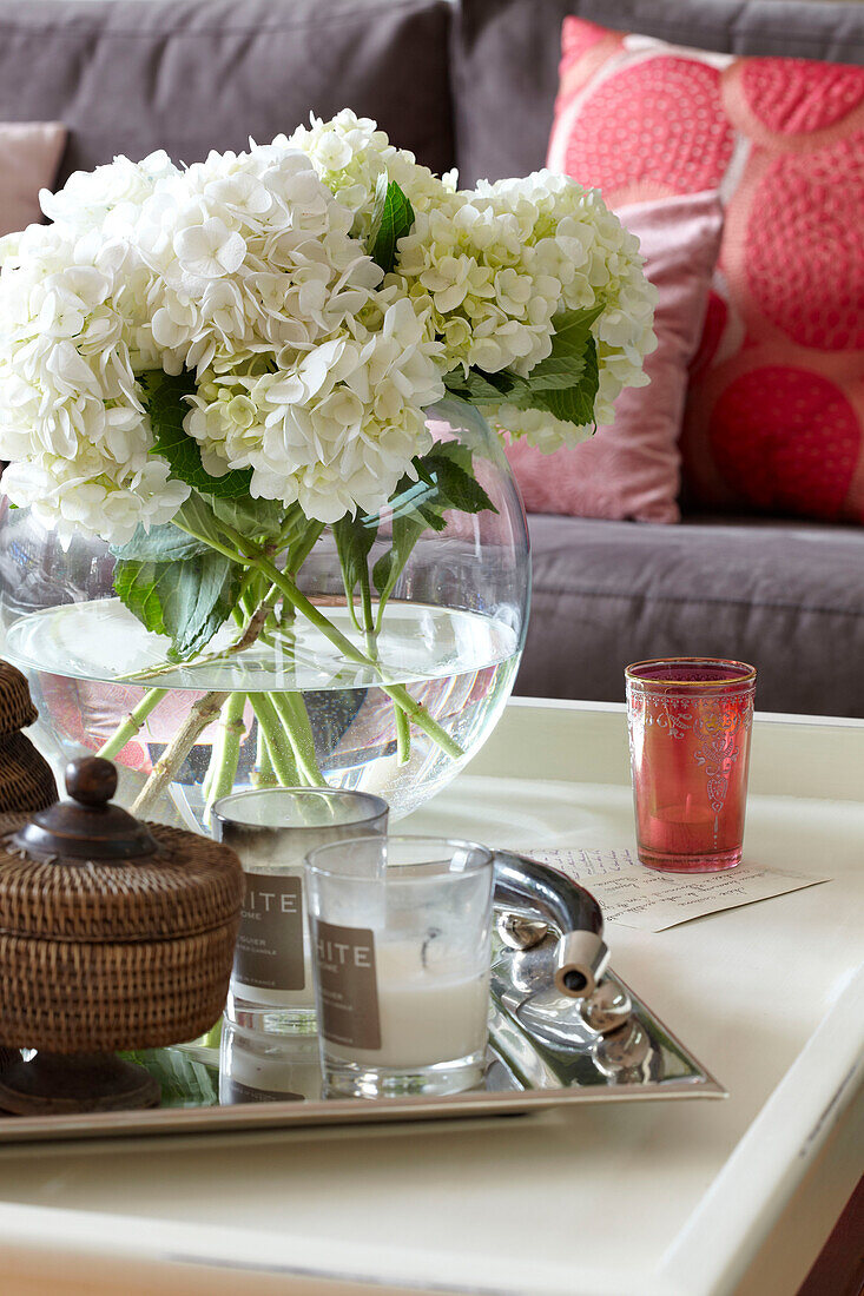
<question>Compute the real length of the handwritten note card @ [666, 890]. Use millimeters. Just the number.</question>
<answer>133</answer>
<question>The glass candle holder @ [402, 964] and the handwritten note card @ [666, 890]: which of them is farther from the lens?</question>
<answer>handwritten note card</answer>
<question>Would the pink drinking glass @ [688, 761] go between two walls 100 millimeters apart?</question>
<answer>yes</answer>
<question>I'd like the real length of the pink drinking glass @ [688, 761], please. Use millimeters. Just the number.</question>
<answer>98</answer>
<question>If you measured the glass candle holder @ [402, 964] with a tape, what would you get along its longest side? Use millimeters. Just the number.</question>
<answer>86</answer>
